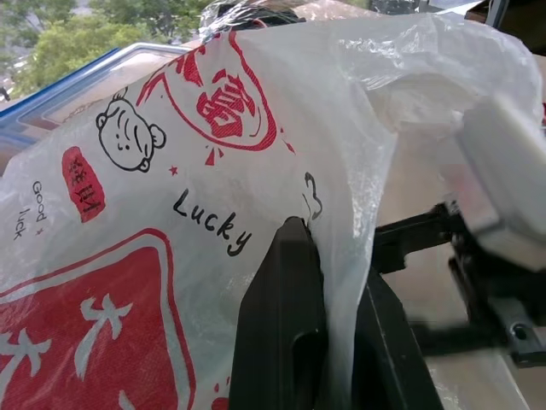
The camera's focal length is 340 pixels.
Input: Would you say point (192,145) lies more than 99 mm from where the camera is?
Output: Yes
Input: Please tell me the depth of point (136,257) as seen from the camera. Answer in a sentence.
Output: The camera's distance to point (136,257) comes out to 130 mm.
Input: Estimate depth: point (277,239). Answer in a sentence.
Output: The z-distance from the camera to point (277,239) is 73 mm.
